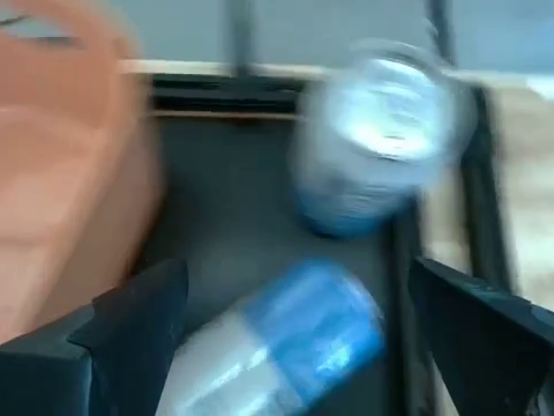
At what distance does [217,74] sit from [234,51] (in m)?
0.03

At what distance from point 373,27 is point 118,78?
0.763 ft

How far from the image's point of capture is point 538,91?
0.30 metres

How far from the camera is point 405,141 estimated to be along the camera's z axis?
0.15 m

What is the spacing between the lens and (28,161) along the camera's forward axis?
0.26 m

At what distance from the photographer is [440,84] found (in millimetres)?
163

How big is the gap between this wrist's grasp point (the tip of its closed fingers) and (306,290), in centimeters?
8.7

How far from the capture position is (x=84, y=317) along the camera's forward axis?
6.6cm

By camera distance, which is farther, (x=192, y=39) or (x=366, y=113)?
(x=192, y=39)

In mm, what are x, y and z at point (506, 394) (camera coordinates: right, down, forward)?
(43, 35, 70)

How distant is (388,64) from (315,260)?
0.438 ft

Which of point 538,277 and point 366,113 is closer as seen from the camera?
point 366,113

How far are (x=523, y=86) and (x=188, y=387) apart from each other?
325 mm

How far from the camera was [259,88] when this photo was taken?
0.27 meters

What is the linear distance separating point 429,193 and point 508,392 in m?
0.22

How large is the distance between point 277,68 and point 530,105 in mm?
200

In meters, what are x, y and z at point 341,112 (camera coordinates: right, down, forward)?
(0.027, -0.040, 0.158)

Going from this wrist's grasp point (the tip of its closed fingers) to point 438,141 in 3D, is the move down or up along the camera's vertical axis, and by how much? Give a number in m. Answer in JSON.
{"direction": "up", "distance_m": 0.046}

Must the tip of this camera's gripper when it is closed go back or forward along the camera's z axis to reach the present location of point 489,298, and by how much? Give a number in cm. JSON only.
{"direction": "back", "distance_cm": 3.2}

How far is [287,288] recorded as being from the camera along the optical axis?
197mm

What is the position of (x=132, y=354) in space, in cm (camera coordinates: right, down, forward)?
(-2.8, 2.8, 7.1)

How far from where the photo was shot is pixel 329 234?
24.9 centimetres

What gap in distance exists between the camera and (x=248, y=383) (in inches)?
6.84

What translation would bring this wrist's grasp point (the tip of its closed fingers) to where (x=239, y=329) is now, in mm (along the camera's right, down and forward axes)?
(-25, 41, 75)

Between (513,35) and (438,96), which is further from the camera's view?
(513,35)
